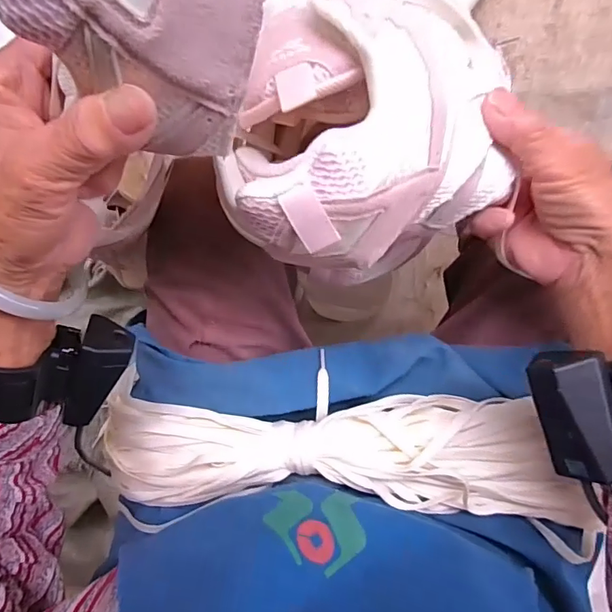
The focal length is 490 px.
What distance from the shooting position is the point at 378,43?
218 mm

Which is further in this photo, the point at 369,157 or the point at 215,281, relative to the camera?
the point at 215,281

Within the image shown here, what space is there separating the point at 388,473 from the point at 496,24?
2.433ft

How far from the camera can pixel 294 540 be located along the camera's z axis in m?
0.277

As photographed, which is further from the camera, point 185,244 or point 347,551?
point 185,244

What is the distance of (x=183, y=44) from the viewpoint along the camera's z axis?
0.155 metres

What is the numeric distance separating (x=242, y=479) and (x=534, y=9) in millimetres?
822

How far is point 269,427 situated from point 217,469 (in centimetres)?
4.9

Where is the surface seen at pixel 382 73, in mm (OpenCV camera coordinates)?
(30, -96, 220)

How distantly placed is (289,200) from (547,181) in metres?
0.152

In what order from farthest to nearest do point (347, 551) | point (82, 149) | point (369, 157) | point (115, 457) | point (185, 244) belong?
point (115, 457) → point (185, 244) → point (347, 551) → point (369, 157) → point (82, 149)

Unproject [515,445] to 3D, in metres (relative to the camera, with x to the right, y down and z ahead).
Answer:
(0.142, 0.099, 0.353)

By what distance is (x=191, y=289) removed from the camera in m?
0.339

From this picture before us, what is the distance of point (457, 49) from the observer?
281 millimetres

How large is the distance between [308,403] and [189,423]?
92 millimetres

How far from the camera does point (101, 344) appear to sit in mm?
264

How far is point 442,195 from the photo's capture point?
11.07 inches

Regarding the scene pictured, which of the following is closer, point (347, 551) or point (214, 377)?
point (347, 551)

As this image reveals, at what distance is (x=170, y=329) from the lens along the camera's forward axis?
0.348 m

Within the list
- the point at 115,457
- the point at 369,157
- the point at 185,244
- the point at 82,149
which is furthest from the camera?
the point at 115,457

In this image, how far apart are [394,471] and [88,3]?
0.312 m

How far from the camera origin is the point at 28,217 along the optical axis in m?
0.182

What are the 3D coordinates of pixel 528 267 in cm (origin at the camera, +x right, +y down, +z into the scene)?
(12.8, -2.0, 31.0)
